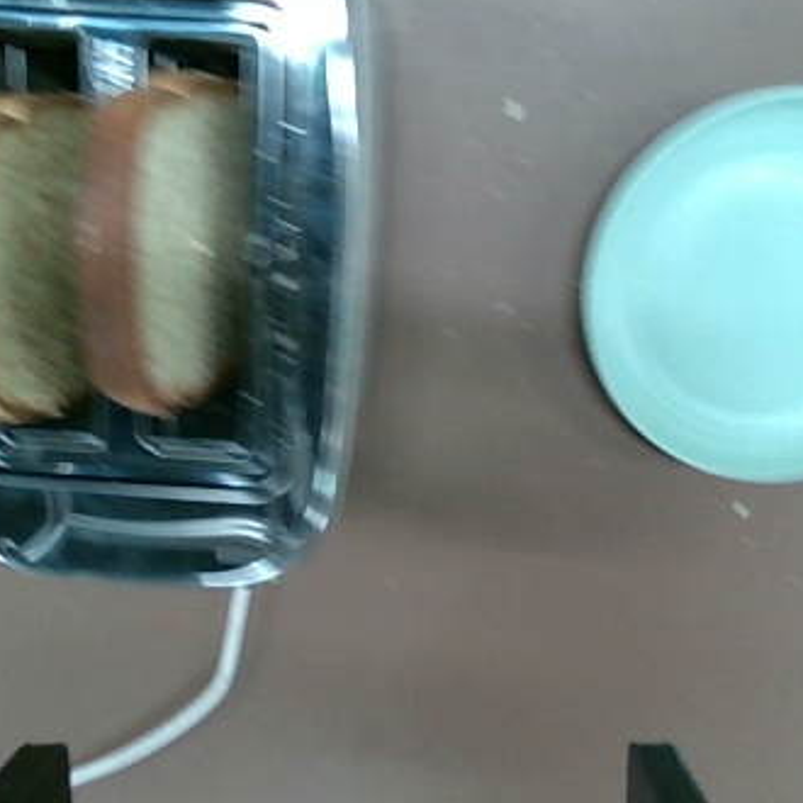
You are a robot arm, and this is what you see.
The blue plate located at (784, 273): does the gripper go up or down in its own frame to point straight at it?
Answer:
up
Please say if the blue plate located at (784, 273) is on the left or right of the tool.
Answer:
right
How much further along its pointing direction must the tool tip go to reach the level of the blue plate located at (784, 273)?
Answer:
33.4 cm
